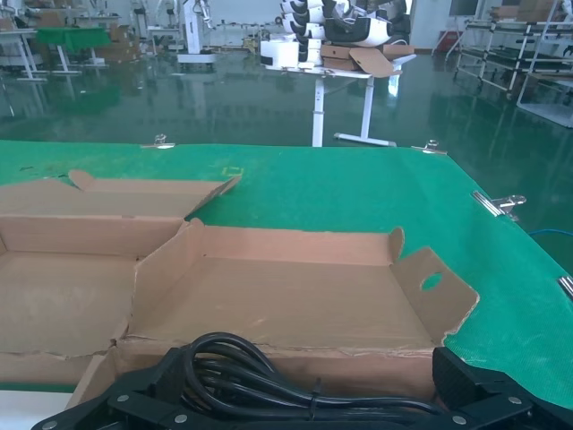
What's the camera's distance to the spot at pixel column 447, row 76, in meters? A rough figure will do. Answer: ~4.43 meters.
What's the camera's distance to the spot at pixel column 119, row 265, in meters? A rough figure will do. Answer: ~0.40 meters.
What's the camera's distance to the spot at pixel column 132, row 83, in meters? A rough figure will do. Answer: ~3.96 meters.
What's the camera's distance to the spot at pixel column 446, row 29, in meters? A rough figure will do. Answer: ~4.98 meters.
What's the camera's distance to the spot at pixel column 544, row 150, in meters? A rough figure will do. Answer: ~2.43 meters.
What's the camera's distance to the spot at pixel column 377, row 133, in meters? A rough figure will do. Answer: ~2.67 meters.
